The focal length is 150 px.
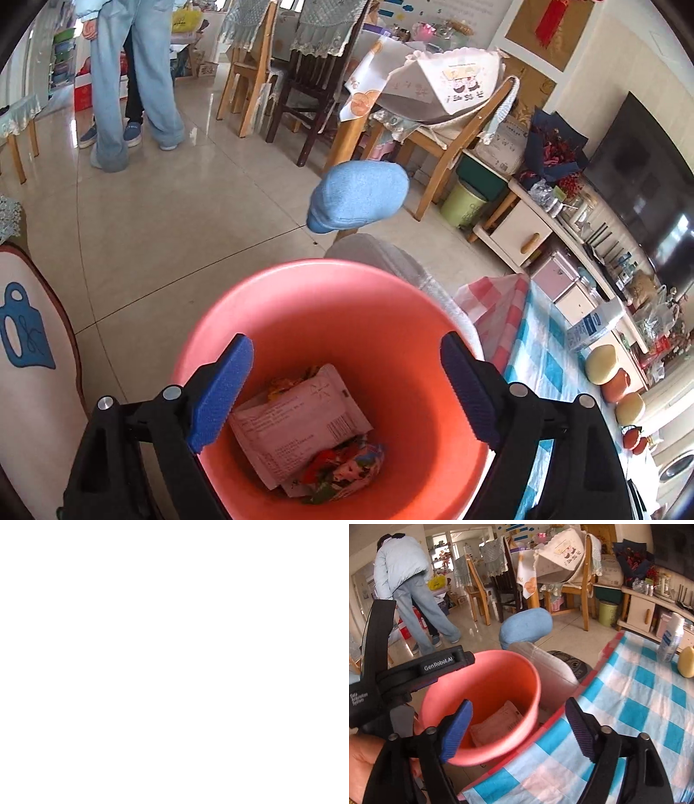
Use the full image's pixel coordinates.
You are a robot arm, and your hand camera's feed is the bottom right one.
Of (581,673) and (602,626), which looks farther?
(602,626)

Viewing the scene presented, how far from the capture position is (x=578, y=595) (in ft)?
5.286

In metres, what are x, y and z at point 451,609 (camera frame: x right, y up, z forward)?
(-1.563, 1.215, 2.841)

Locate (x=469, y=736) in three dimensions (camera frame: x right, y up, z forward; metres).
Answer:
(-0.132, -0.185, 0.321)

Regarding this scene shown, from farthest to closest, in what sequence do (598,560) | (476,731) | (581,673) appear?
(598,560) > (581,673) > (476,731)

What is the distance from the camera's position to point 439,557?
2.637 metres

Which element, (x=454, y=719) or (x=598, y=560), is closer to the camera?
(x=454, y=719)

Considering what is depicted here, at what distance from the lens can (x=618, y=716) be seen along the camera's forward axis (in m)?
0.196

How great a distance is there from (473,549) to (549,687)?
5488 millimetres

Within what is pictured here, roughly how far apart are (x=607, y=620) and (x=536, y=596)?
76.5 centimetres

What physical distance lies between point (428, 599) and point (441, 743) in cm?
147.6

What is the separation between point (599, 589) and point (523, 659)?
55.44 inches

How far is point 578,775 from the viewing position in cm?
14.3

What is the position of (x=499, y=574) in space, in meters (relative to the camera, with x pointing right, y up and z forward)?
(-0.189, 0.794, 1.106)

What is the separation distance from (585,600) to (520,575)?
23.21 inches

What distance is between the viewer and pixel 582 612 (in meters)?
1.634

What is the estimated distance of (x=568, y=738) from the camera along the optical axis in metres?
0.188

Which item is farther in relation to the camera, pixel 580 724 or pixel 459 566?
pixel 459 566

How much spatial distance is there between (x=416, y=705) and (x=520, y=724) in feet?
3.568

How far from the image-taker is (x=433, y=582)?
7.207 ft

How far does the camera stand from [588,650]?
1081mm

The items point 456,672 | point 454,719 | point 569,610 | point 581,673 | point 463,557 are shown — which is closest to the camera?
point 454,719

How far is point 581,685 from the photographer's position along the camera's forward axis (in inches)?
10.56
